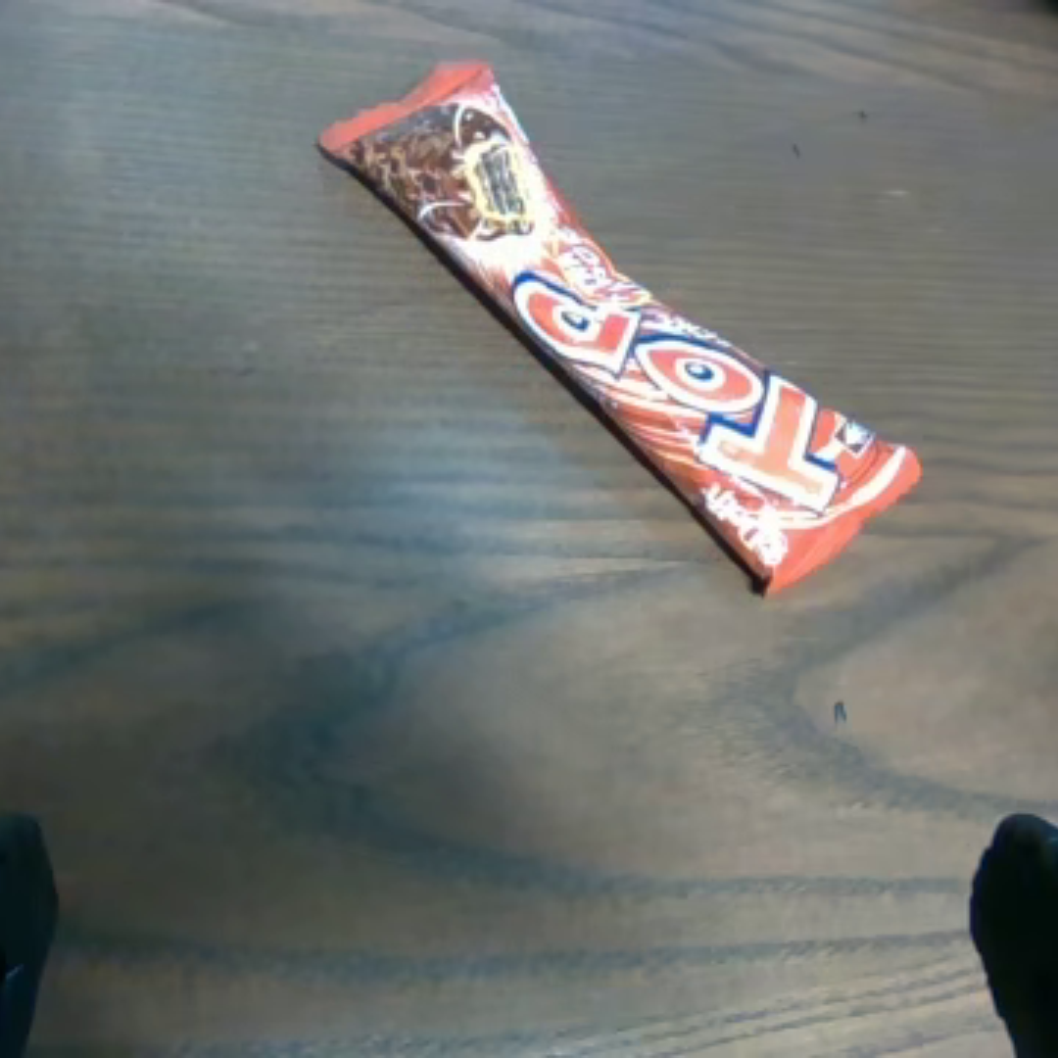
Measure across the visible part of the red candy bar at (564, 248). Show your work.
Physical size ≈ 16.5 cm
Opposite edges: (409, 94), (853, 535)
Size in the image = √((853 − 409)² + (535 − 94)²) = 626 px
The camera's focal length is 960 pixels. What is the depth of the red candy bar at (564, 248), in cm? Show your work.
Distance from the camera = focal length × physical size ÷ size in the image = 960 × 16.5 ÷ 626 = 25.3 cm
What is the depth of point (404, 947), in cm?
18.4
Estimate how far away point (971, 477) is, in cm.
27.2
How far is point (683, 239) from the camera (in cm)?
28.3
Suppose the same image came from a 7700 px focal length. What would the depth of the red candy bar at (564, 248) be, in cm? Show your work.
Distance from the camera = focal length × physical size ÷ size in the image = 7700 × 16.5 ÷ 626 = 203.0 cm
